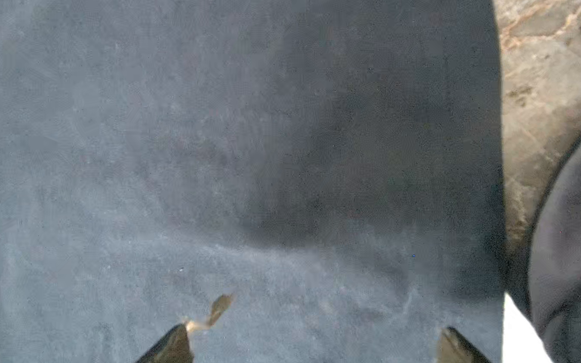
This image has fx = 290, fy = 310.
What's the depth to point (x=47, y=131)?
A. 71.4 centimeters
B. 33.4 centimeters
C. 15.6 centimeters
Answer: C. 15.6 centimeters
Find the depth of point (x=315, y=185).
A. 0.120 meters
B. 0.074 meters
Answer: A. 0.120 meters
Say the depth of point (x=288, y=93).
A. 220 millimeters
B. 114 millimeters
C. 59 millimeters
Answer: B. 114 millimeters
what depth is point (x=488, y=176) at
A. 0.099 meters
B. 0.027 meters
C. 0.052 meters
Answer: A. 0.099 meters
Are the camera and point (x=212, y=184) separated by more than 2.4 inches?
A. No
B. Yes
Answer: B. Yes
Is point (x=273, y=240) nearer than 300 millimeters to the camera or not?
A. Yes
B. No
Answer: A. Yes
